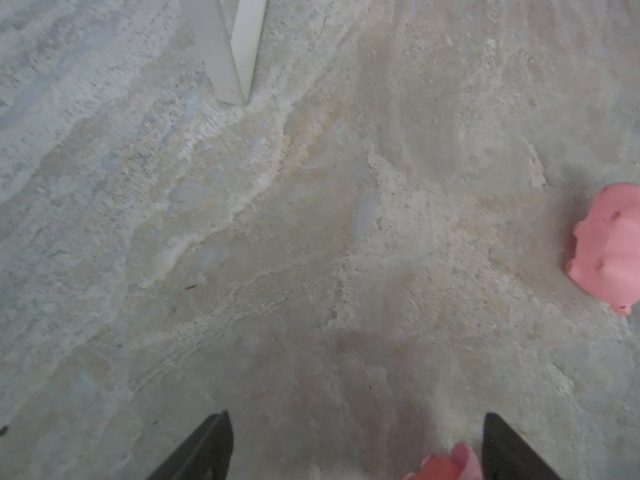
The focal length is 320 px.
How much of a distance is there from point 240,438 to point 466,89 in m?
0.175

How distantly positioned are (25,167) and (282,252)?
0.103 m

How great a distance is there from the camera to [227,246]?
0.136 metres

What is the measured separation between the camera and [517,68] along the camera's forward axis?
158 millimetres

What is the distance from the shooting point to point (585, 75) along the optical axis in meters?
0.159

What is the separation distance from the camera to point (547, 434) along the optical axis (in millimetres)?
126

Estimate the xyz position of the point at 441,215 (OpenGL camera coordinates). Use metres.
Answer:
(0.056, 0.010, -0.142)

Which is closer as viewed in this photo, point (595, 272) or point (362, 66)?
point (595, 272)

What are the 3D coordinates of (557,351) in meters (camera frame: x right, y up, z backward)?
(0.106, -0.046, -0.132)

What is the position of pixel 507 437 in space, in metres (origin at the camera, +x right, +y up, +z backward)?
(0.047, -0.046, -0.076)

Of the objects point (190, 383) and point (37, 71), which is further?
point (37, 71)

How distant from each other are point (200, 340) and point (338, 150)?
93mm

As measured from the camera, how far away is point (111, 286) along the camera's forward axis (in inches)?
5.19

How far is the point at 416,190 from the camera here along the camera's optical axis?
144 millimetres

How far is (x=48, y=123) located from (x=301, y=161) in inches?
3.98

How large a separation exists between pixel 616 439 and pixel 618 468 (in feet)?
0.035

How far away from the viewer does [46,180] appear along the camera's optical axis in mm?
138

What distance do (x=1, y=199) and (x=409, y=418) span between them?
0.577 feet

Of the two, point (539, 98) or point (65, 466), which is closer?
point (65, 466)

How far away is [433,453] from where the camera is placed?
123 mm

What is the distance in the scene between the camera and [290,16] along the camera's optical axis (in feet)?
0.515
